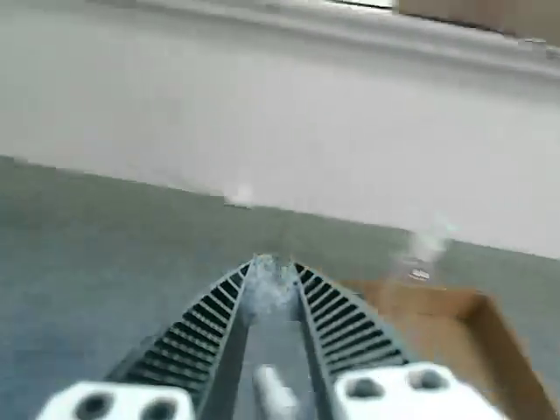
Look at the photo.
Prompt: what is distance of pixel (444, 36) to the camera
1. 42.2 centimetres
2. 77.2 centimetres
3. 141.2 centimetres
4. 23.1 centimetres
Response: 1.

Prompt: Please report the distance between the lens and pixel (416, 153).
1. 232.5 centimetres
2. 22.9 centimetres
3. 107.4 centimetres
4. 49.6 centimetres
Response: 4.

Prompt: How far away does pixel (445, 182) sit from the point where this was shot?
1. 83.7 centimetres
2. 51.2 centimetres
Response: 2.

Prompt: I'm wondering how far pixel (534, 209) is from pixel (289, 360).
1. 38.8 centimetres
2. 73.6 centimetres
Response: 1.

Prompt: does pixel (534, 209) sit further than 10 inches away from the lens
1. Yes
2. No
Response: 1.

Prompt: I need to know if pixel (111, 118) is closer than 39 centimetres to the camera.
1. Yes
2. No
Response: 2.

